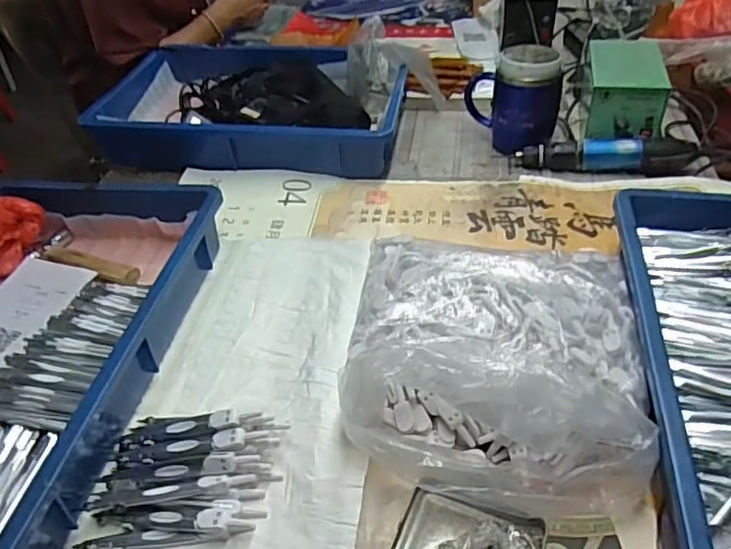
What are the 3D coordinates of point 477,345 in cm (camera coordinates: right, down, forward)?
(9.1, 5.8, 47.1)

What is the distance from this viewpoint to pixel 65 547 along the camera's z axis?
0.425 meters

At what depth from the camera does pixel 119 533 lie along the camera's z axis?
0.432 meters

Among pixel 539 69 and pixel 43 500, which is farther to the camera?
pixel 539 69

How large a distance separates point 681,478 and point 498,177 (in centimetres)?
49.4

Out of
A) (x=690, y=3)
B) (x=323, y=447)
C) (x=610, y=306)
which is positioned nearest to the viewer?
(x=323, y=447)

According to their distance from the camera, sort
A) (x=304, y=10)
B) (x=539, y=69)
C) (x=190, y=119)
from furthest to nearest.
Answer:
(x=304, y=10) > (x=190, y=119) > (x=539, y=69)

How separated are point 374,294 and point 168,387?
20.9cm

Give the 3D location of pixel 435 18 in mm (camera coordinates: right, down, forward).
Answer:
(160, -588, 1339)

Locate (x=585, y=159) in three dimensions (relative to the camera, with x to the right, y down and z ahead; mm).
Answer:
(294, -154, 780)

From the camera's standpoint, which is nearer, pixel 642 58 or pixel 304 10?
pixel 642 58

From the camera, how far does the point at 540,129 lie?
80.6 centimetres

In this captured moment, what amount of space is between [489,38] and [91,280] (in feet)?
3.193

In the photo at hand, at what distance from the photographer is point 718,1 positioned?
1.031m

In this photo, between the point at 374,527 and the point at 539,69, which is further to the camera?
the point at 539,69

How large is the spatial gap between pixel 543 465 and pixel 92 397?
1.120 ft

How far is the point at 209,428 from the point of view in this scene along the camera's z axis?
1.492ft

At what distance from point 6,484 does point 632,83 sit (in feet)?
2.646

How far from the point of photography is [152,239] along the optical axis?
693mm

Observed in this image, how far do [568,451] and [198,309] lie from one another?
1.266 ft

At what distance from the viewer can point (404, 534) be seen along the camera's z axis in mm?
412

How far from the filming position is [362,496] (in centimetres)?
42.1

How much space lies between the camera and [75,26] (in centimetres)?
120.3
